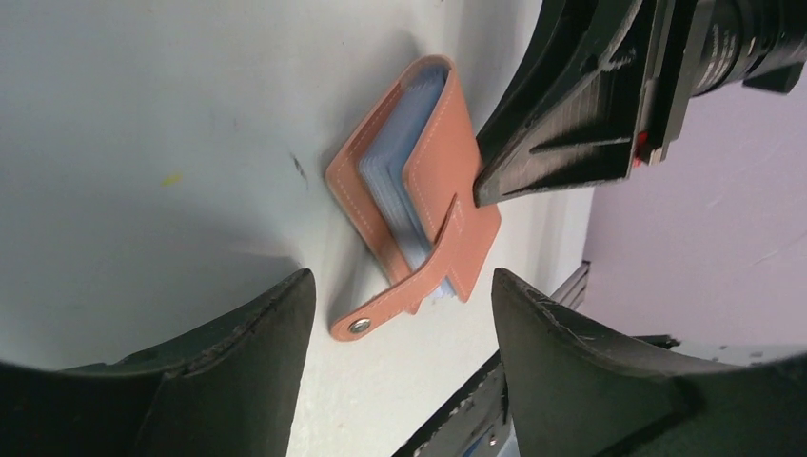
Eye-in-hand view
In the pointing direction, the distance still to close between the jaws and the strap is 7 millimetres.
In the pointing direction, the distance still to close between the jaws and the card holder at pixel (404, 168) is 30 millimetres.
